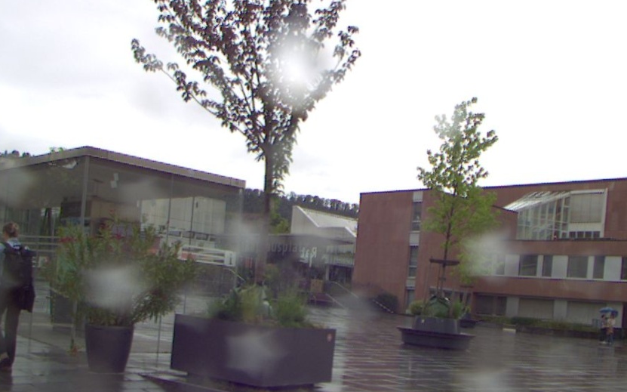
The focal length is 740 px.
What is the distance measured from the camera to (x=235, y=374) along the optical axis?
28.2ft

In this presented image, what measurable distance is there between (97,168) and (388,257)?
163 feet

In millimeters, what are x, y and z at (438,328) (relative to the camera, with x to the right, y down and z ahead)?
(3562, 3618, 21041)

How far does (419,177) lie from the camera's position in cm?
2253

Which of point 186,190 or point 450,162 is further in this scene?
point 450,162

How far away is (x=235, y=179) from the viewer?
13.1 m

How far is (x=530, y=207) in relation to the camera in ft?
220

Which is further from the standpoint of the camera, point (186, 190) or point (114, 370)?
point (186, 190)

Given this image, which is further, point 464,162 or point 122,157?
point 464,162

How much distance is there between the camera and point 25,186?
46.2 ft

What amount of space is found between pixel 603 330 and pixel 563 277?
13426 mm

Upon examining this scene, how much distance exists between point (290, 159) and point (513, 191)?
218 ft

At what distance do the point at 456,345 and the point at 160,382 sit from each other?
44.4 feet

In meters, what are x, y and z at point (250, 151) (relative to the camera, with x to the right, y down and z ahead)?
(-0.81, -0.53, 9.50)

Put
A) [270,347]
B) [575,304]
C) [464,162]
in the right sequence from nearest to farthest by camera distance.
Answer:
[270,347] → [464,162] → [575,304]

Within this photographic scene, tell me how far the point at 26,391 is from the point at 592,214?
6545 centimetres

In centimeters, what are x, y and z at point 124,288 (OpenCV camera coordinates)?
(-224, 104, 868)

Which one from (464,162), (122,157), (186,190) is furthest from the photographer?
(464,162)

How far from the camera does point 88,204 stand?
1325cm

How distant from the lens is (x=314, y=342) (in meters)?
9.14

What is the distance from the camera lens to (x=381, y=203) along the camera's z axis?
61570mm

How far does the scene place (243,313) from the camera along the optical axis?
884 cm

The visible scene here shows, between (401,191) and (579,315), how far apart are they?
53.3 ft
